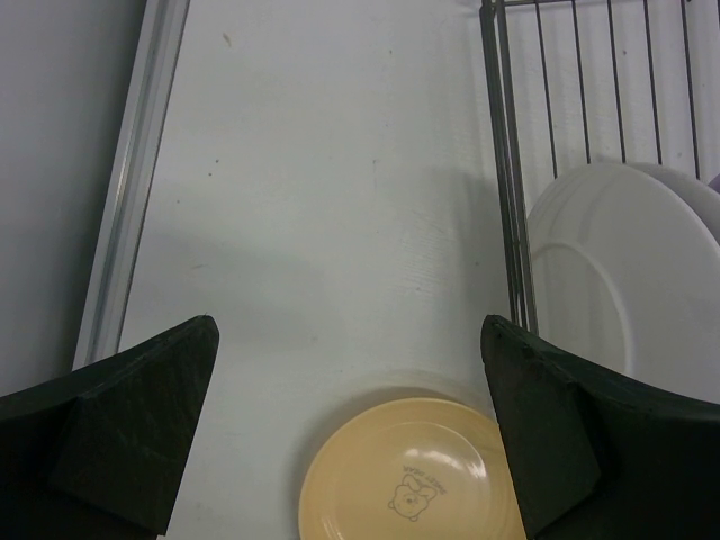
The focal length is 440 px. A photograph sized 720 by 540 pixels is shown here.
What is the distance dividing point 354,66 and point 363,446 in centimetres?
32.0

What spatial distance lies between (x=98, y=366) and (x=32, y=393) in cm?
1.5

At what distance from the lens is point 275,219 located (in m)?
0.37

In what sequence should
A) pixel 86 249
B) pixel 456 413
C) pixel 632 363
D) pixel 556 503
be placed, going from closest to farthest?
pixel 556 503 < pixel 632 363 < pixel 456 413 < pixel 86 249

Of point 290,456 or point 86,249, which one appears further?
point 86,249

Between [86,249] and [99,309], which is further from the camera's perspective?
[86,249]

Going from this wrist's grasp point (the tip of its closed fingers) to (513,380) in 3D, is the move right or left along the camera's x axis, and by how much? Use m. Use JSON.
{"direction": "right", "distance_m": 0.046}

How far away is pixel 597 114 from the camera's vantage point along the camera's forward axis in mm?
376

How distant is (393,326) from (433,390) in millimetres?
66

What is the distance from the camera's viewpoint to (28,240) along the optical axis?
1.243ft

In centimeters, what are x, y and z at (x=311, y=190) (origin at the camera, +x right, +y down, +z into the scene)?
(-4.4, -7.2, 37.0)

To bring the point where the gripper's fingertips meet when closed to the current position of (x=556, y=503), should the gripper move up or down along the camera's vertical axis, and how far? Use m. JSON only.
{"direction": "down", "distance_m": 0.032}

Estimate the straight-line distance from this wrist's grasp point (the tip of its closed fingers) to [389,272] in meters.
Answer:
0.23

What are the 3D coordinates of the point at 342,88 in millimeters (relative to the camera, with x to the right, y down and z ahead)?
(-17, -158, 367)

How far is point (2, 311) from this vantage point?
37.1 cm

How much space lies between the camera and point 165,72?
367 millimetres

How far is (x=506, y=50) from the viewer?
37.1 centimetres

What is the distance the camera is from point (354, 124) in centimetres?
36.9

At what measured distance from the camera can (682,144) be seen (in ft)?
1.25

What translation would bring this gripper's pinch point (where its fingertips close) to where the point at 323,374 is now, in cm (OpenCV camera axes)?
(-2.8, 6.7, 22.8)

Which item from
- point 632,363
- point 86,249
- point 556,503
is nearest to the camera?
point 556,503

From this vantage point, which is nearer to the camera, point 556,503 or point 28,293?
point 556,503

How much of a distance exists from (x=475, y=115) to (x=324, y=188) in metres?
0.14

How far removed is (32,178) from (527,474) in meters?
0.43

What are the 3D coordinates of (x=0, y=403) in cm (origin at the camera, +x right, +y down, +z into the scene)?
(-6.5, 2.3, 7.8)

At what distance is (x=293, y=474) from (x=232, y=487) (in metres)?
0.05

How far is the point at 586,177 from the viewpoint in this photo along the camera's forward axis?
25.9cm
